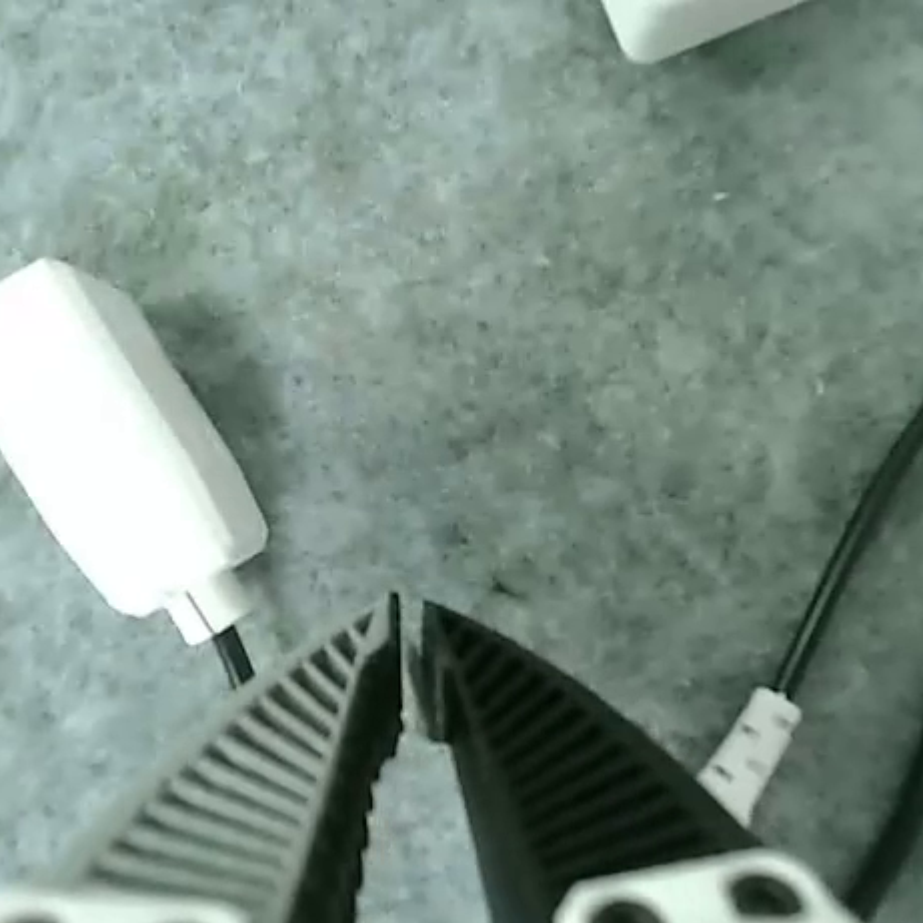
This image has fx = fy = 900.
Tell me if the white block at (99, 429) is wider than 6 cm. (Y/N)
N
Checking: how far is the white block at (99, 429) from my camera right now?
around 12.4 cm
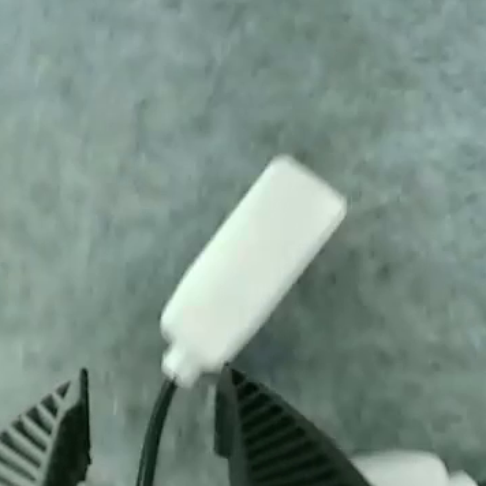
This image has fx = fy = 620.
Checking: how far is the oblong socket at (255, 264) from my camera right now?
around 14.1 cm
